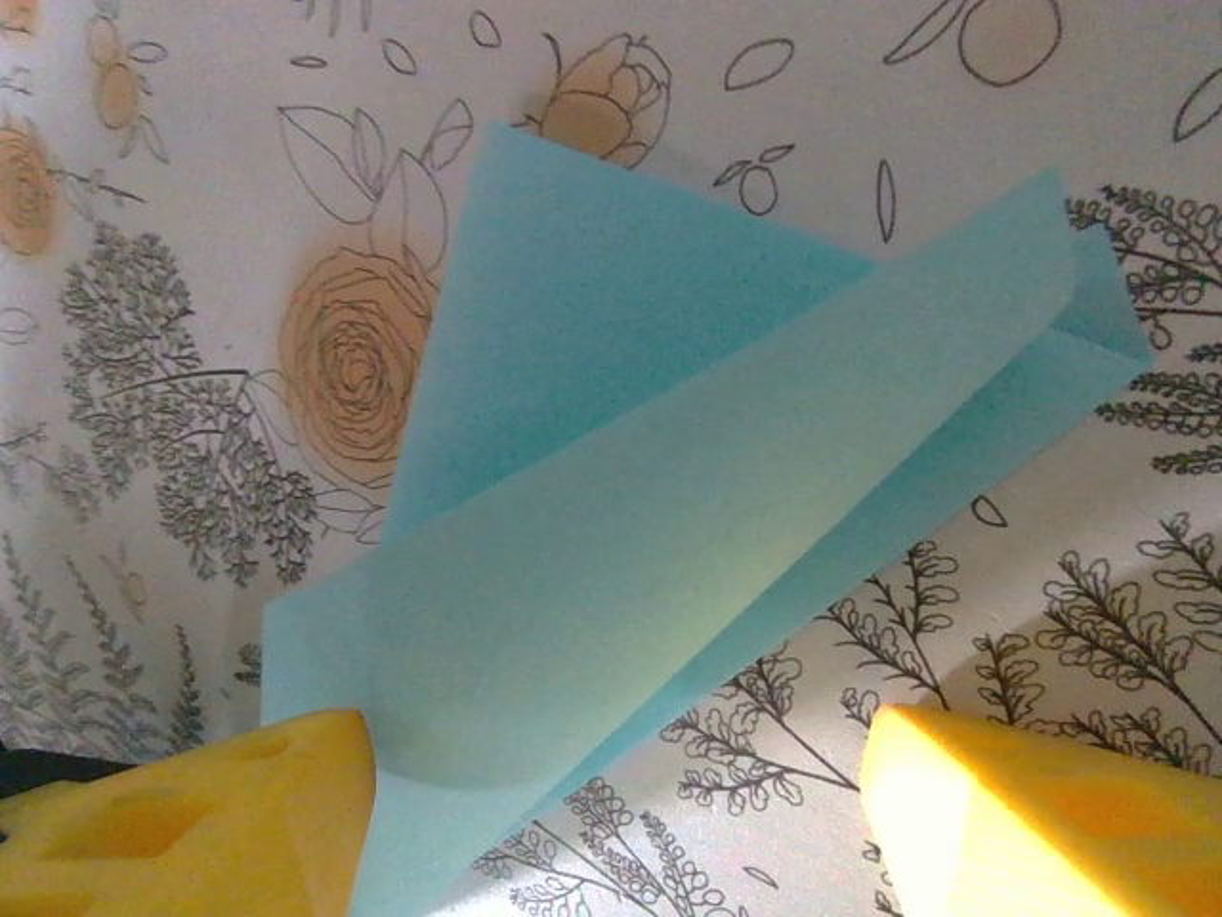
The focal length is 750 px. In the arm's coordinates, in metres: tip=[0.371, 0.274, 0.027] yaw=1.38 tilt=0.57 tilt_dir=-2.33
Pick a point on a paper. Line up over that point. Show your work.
Paper: at (631, 497)
Going straight down, the gripper lands at: (634, 733)
Error right in the image ≈ 0.001 m
Error up in the image ≈ 0.032 m
Image right, in the arm's axes = (cos(yaw), sin(yaw)) = (cos(1.38), sin(1.38)) = (0.190, 0.982)
Image up, in the arm's axes = (-sin(yaw), cos(yaw)) = (-0.982, 0.190)
Move = error right × image right + error up × image up = 0.001 × (0.190, 0.982) + 0.032 × (-0.982, 0.190) = (-0.031, 0.007) m
Target = tip + move = (0.371, 0.274) + (-0.031, 0.007) = (0.340, 0.281) m
Distance to move = √((-0.031)² + 0.007²) = 0.032 m
Already lined up (within 0.02 m)? 0.032 ≥ 0.02, so no
